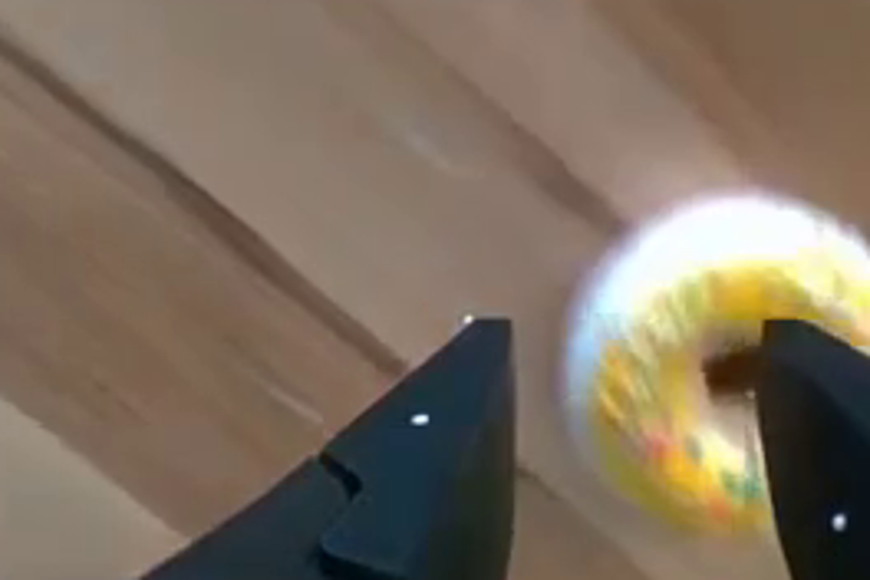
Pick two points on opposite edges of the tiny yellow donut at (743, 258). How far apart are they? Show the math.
True span ≈ 4.8 cm
Edges: (609, 484), (834, 221)
Span in the image = √((834 − 609)² + (484 − 221)²) = 346 px
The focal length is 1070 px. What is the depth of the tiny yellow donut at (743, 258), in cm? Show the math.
Depth = focal length × true span ÷ span in the image = 1070 × 4.8 ÷ 346 = 14.8 cm
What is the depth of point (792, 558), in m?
0.096
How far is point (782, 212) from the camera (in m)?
0.150
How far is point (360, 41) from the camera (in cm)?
14.3
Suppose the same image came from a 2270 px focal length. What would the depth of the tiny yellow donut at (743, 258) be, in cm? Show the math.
Depth = focal length × true span ÷ span in the image = 2270 × 4.8 ÷ 346 = 31.5 cm
